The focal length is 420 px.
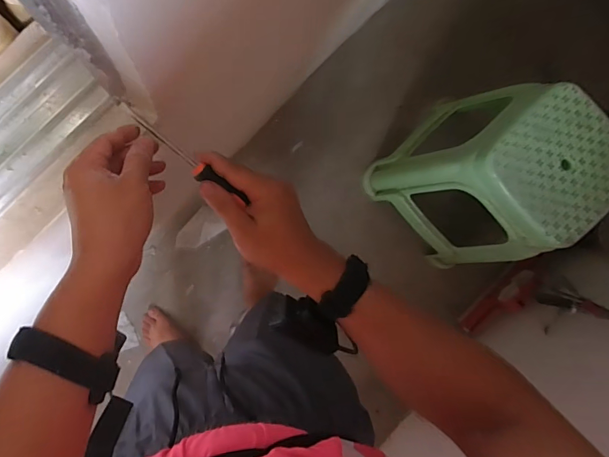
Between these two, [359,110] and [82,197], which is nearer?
[82,197]

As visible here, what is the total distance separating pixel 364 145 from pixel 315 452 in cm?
106.4

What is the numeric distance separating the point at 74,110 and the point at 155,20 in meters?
0.538

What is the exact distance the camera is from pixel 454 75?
1539 mm

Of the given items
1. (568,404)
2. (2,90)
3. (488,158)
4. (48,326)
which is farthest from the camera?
(568,404)

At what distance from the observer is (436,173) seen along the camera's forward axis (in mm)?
1042

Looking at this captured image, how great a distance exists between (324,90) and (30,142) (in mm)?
1077

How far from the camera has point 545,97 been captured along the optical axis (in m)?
0.903

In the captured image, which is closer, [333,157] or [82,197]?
[82,197]

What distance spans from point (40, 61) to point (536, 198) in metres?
0.884

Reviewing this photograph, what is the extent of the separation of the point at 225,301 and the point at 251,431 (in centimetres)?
88.5

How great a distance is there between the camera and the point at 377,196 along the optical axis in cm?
128.6

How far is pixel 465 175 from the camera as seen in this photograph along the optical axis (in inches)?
37.73

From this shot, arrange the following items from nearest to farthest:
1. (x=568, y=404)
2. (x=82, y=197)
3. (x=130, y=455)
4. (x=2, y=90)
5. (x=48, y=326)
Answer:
(x=48, y=326), (x=82, y=197), (x=2, y=90), (x=130, y=455), (x=568, y=404)

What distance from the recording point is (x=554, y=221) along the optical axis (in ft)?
2.973

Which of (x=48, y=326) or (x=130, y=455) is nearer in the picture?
(x=48, y=326)

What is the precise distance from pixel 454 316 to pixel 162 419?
107.7 centimetres

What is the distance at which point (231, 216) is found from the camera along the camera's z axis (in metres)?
0.384

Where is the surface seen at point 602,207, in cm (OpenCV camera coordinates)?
(57.4, -4.1, 90.0)

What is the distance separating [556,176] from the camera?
899 mm

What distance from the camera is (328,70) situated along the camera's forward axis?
132.5cm

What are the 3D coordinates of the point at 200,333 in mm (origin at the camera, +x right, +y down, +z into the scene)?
(-325, 322, 1279)

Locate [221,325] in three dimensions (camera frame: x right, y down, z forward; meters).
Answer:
(-0.260, 0.296, 1.280)
